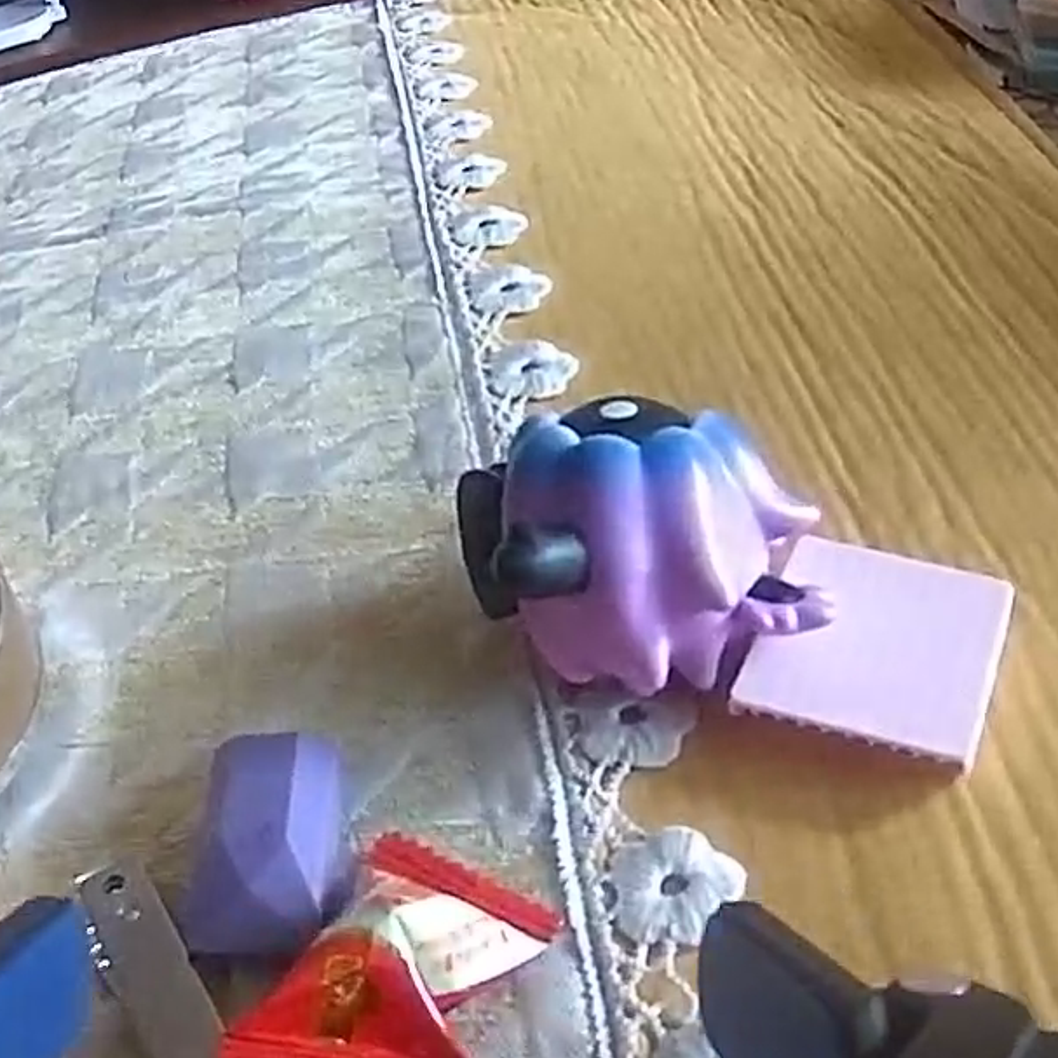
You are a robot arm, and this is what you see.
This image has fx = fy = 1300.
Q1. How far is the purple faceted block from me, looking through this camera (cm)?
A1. about 19 cm

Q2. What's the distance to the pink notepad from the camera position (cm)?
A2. about 20 cm

